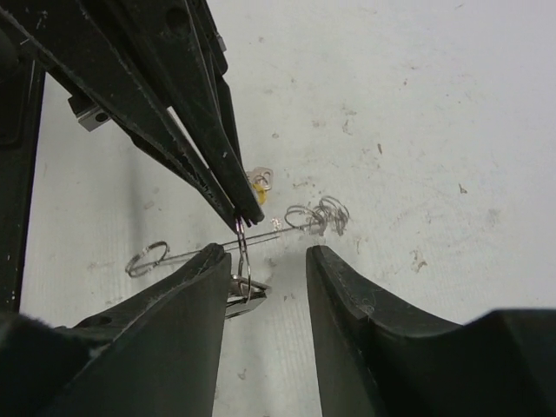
The depth of the surface at [529, 118] is 42.6 cm.
Given the surface at [16, 106] and the surface at [291, 320], the farther one from the lens is the surface at [16, 106].
As far as I can tell, the surface at [39, 131] is 37.9 cm from the camera.
Measured from the camera, the surface at [253, 273] is 33.6 cm away.
